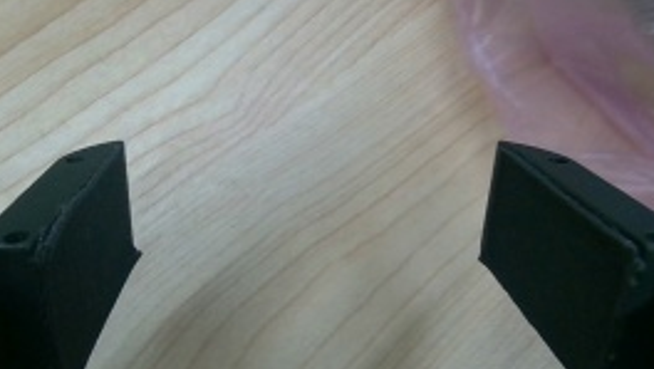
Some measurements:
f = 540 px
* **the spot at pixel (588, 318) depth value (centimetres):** 7.8
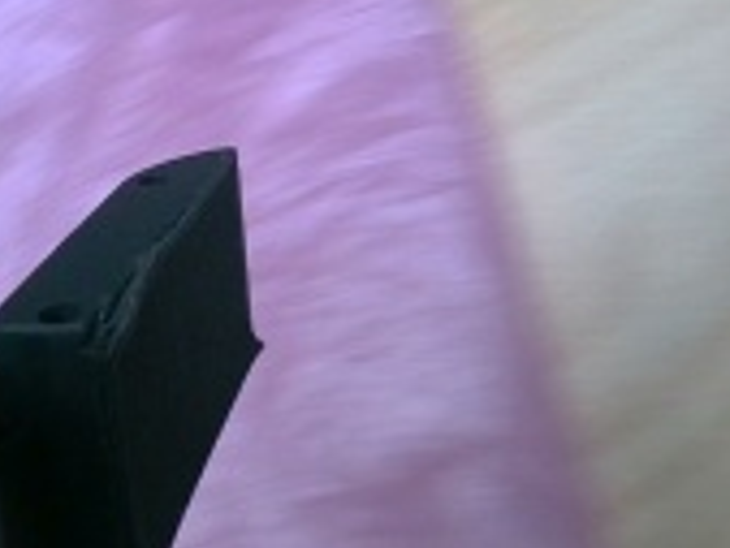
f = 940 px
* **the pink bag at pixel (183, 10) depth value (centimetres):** 18.8
